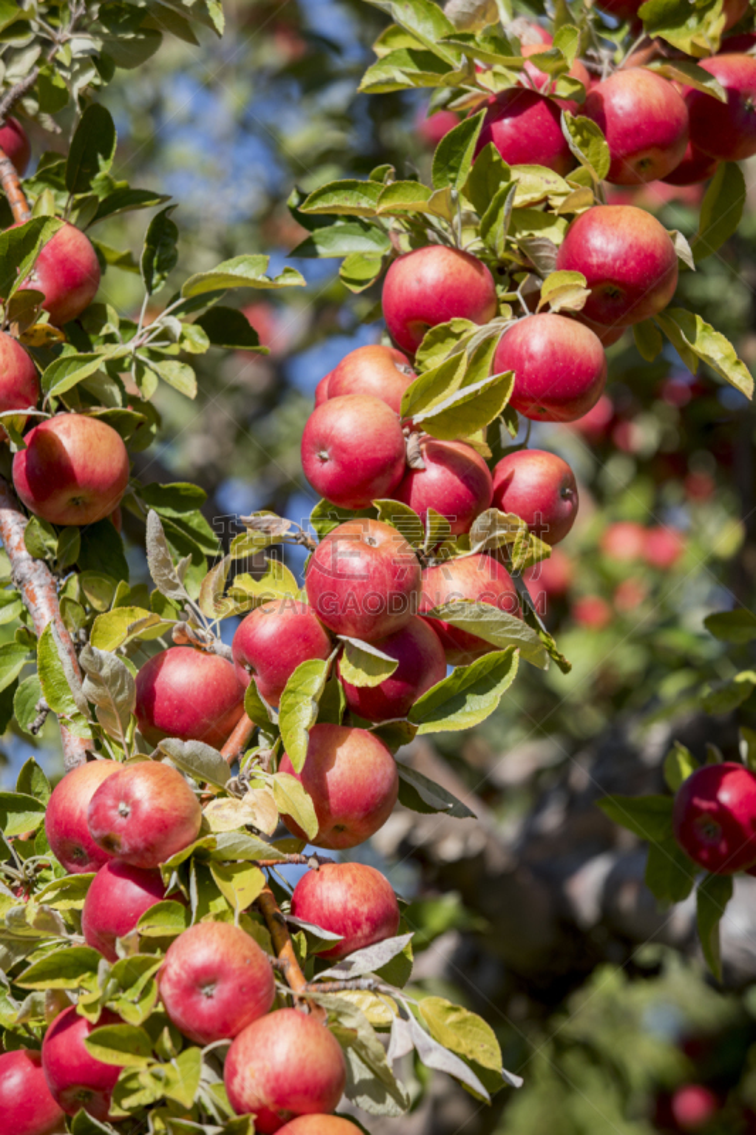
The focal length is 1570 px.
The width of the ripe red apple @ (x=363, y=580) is 2.9in.
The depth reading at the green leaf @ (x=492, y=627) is 37.1in.
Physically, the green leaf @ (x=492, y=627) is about 3.0in in length.
